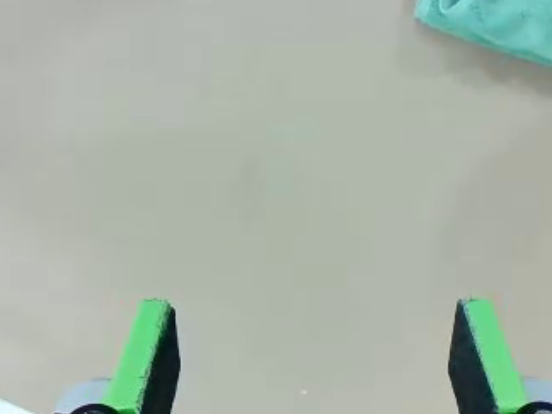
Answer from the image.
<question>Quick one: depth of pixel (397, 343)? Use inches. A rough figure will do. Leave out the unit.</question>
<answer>19</answer>
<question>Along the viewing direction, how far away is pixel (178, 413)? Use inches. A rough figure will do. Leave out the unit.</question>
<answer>20</answer>
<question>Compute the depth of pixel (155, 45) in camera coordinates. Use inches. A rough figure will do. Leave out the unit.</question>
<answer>20</answer>
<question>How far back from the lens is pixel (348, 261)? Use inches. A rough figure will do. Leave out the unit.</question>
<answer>19</answer>
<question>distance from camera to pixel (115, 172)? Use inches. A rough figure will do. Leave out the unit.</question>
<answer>20</answer>
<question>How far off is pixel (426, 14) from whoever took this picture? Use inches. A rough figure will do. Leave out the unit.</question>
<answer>18</answer>
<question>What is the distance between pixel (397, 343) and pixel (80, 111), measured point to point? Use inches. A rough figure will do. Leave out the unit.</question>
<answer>13</answer>
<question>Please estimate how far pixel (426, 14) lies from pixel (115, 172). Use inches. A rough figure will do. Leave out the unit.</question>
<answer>11</answer>
